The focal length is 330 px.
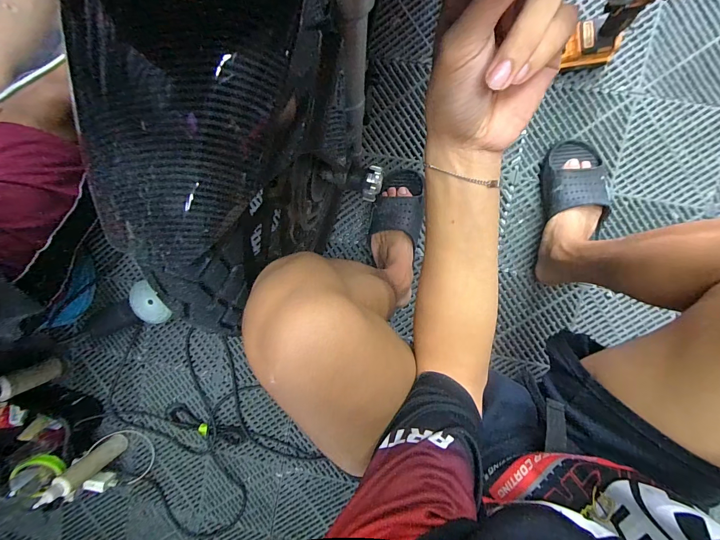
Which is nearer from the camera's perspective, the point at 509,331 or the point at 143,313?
the point at 143,313

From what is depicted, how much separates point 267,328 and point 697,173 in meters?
0.912

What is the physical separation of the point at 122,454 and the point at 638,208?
4.346 ft

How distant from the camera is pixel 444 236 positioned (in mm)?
281

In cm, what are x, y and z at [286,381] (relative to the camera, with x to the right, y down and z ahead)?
(-5.3, 8.0, 23.5)

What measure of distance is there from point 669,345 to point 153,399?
1.000 metres

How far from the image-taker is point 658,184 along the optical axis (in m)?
0.685

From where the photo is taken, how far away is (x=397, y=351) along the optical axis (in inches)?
11.58

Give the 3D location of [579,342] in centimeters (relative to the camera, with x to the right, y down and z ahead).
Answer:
(39.3, 12.9, 58.6)

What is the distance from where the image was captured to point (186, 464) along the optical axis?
834 mm

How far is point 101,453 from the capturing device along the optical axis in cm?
76.4

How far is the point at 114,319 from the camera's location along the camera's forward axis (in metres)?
0.787

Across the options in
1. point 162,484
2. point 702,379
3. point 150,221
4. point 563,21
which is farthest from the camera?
point 162,484

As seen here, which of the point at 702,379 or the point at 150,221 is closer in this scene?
the point at 150,221

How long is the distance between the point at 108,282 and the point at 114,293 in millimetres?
43

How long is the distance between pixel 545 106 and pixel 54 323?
3.781 ft

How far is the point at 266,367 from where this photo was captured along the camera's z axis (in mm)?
233

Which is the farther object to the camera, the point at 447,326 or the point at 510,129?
the point at 447,326

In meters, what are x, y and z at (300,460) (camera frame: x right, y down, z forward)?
(-0.149, 0.478, 0.823)

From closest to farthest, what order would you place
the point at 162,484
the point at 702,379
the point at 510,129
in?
1. the point at 510,129
2. the point at 702,379
3. the point at 162,484

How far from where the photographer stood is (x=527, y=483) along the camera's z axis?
341 mm

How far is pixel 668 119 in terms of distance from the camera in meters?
0.665

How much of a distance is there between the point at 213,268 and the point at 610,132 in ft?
2.651
